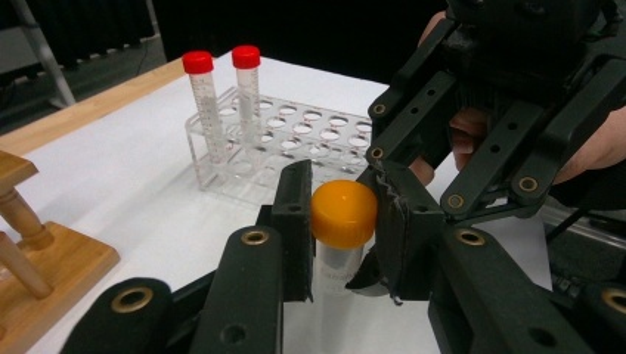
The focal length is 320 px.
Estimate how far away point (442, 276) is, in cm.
7.1
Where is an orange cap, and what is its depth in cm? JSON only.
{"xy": [344, 202], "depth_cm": 9.1}
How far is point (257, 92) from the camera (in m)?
0.262
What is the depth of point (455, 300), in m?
0.068
